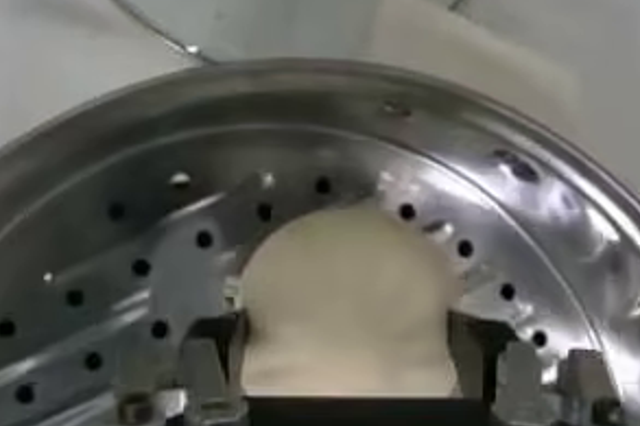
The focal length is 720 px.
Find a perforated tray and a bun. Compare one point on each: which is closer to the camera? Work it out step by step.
Perforated tray: pixel (77, 357), depth ≈ 26.4 cm
Bun: pixel (346, 302), depth ≈ 22.5 cm
Compare the depths: 22.5 < 26.4
Answer: bun
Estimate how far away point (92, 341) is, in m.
0.27
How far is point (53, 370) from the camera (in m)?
0.26
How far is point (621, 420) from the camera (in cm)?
14.7
